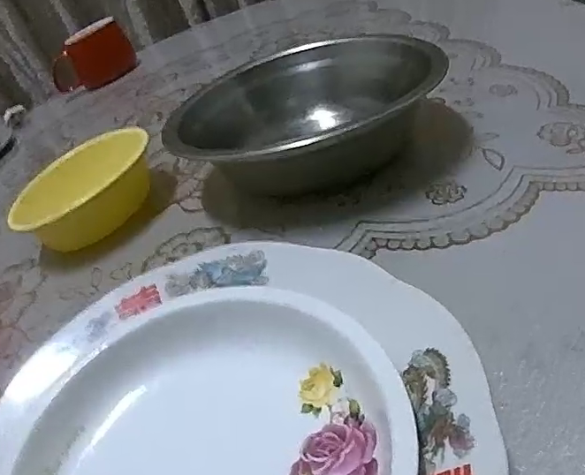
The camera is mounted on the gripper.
Which has the larger depth value, the spot at pixel (37, 408) or the spot at pixel (225, 117)?

the spot at pixel (225, 117)

Is the spot at pixel (201, 448) out past 40 centimetres from the camera? Reply YES or NO.

NO

Compare the spot at pixel (97, 139) with the spot at pixel (548, 168): which one is closer to the camera?

the spot at pixel (548, 168)

